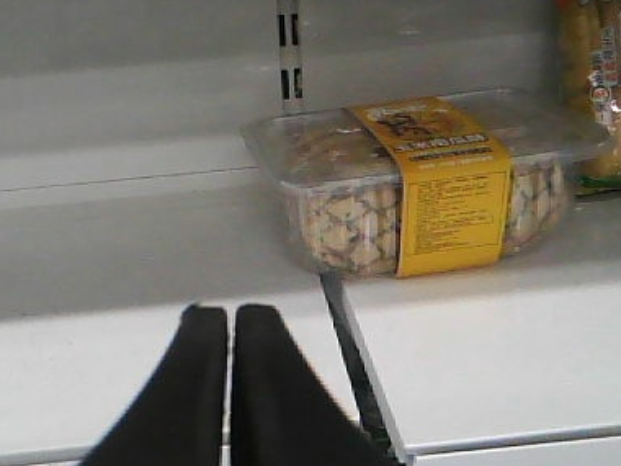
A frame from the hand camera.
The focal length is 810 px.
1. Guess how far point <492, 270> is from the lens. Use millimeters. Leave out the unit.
589
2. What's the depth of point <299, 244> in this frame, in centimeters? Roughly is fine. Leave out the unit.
58
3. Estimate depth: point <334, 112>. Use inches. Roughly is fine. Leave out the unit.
26
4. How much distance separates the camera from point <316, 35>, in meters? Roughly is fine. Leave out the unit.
0.70
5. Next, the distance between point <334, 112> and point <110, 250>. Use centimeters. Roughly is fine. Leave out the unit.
21
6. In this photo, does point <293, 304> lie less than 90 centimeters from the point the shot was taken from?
yes
